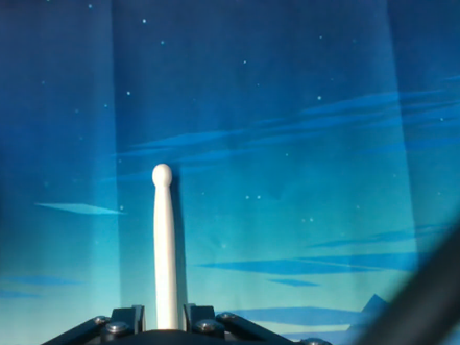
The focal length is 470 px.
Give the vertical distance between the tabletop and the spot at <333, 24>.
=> About 0 mm
